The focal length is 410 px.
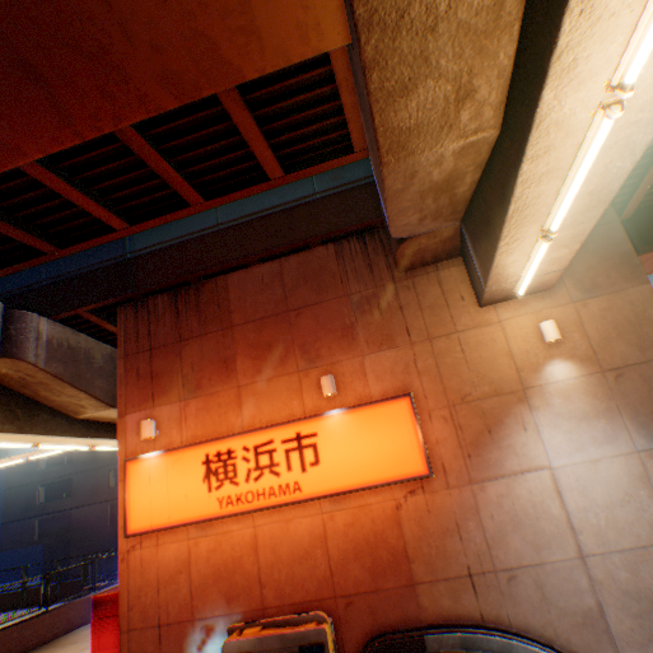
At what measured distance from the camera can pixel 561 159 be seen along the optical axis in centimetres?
454

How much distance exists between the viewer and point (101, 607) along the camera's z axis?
8.99 meters

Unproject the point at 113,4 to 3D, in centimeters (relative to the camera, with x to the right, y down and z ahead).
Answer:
(-190, -289, 372)

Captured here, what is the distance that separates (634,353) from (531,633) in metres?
5.40

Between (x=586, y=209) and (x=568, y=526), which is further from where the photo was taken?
(x=568, y=526)

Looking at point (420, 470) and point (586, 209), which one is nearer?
point (586, 209)

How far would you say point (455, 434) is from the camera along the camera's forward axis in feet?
26.6

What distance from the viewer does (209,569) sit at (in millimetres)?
8496

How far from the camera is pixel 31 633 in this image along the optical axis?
46.6 ft

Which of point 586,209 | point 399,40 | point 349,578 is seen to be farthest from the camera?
point 349,578

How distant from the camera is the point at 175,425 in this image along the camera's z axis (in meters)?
9.70

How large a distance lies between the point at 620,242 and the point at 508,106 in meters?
5.88

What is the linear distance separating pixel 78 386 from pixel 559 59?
519 inches

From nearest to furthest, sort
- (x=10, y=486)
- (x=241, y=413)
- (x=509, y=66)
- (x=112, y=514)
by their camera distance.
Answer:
1. (x=509, y=66)
2. (x=241, y=413)
3. (x=112, y=514)
4. (x=10, y=486)

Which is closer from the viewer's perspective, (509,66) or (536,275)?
(509,66)

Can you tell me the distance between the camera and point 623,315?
7.99 metres

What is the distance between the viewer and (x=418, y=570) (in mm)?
7545

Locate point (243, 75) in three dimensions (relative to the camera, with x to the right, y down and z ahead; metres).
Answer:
(-0.91, -2.77, 4.54)

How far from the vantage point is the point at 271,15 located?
13.2 ft

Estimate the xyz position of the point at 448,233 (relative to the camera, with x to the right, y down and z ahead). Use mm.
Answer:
(2602, -1965, 8590)

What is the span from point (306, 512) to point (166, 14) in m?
8.17

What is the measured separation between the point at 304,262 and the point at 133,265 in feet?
16.8

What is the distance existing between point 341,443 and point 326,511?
138 centimetres
